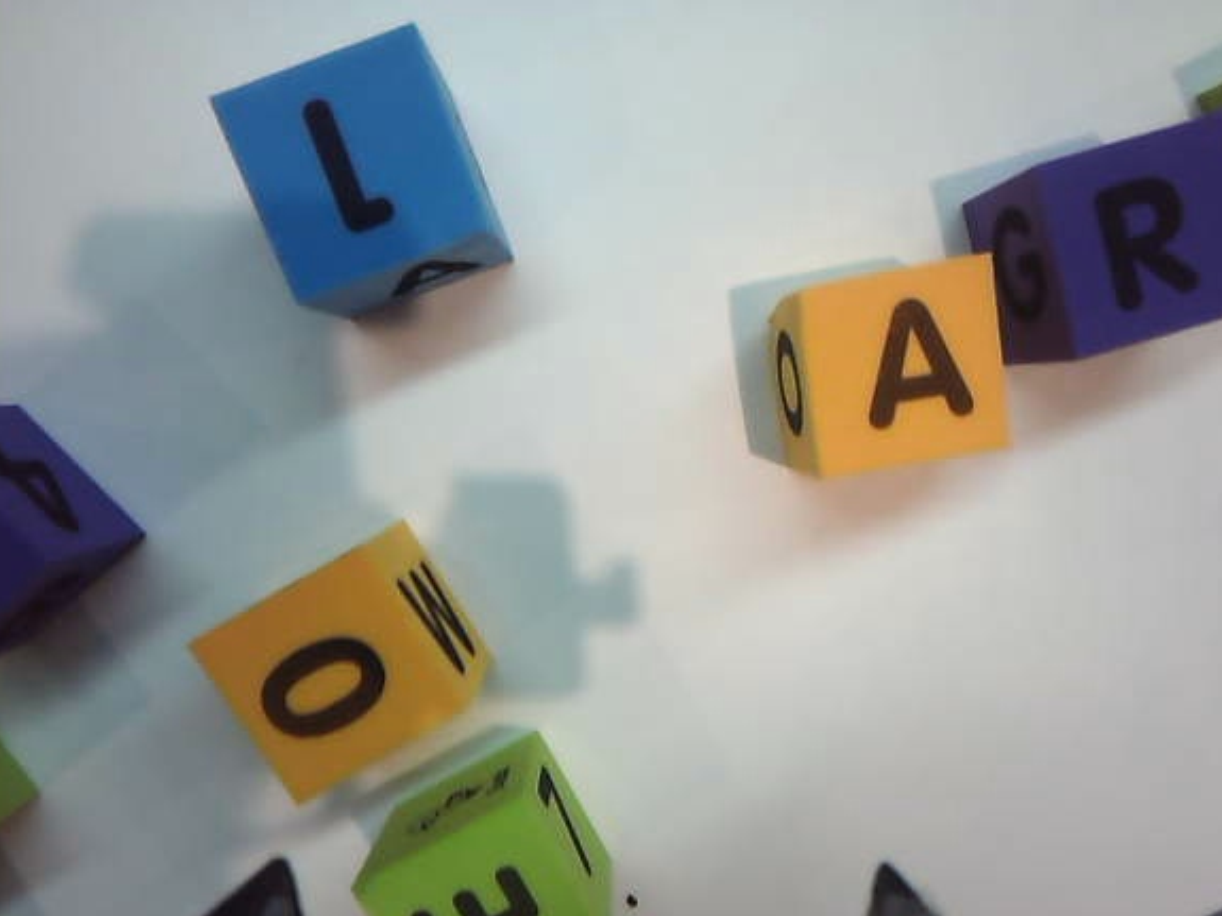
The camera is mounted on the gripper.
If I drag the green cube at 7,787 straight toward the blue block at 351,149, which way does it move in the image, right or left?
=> right
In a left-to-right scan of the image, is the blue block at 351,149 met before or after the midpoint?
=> before
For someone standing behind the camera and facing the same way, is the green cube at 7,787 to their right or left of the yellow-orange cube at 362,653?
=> left
